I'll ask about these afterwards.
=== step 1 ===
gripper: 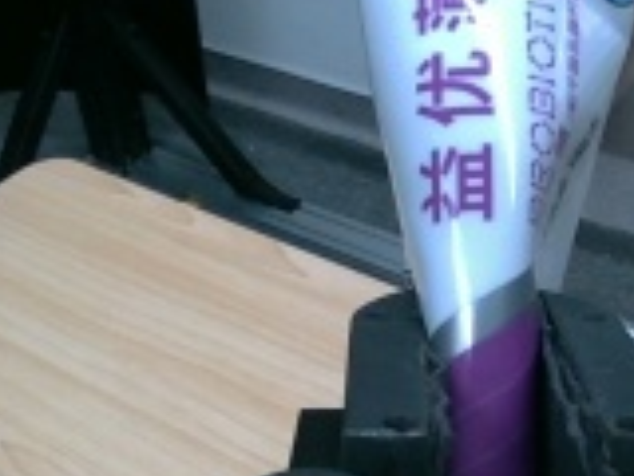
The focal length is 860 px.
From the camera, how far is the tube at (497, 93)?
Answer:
3.7 in
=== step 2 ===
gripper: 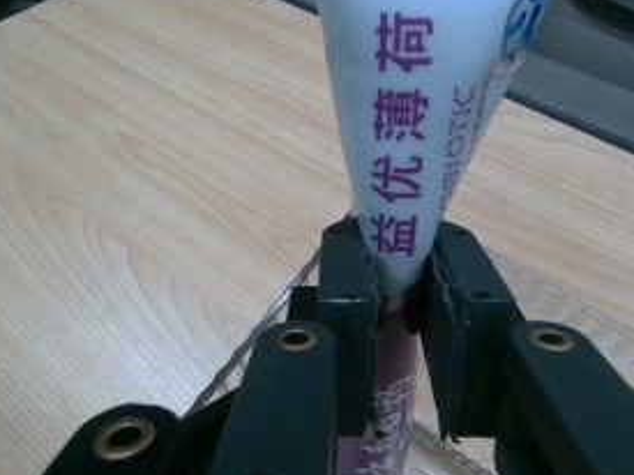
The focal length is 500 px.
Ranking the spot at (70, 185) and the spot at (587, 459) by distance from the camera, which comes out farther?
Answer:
the spot at (70, 185)
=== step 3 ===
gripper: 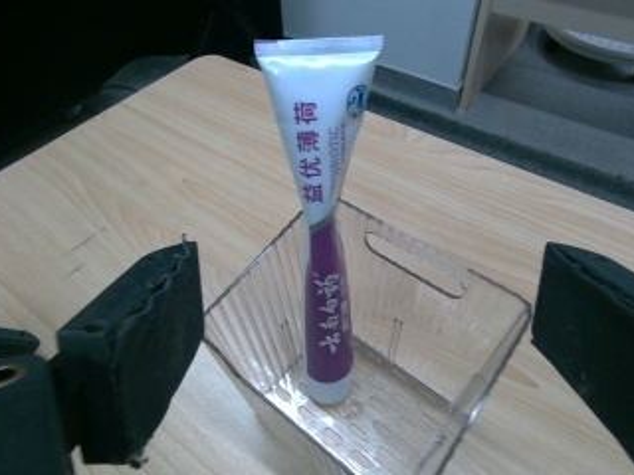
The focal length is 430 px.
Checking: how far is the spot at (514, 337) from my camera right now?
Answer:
6.4 in
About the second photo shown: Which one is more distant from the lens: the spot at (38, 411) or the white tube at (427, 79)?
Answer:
the spot at (38, 411)
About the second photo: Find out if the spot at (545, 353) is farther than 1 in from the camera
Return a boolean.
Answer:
true
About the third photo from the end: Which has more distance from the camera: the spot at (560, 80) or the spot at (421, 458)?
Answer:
the spot at (560, 80)
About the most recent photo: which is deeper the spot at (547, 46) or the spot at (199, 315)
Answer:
the spot at (547, 46)
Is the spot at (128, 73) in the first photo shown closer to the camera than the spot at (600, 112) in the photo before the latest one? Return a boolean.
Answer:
false
